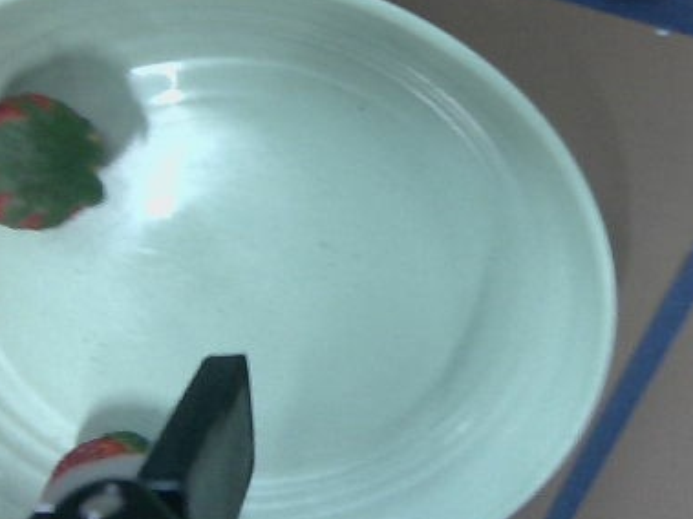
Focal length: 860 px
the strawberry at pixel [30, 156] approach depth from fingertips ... 3.5 centimetres
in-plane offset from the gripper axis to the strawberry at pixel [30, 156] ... left: 10.4 centimetres, up: 3.3 centimetres
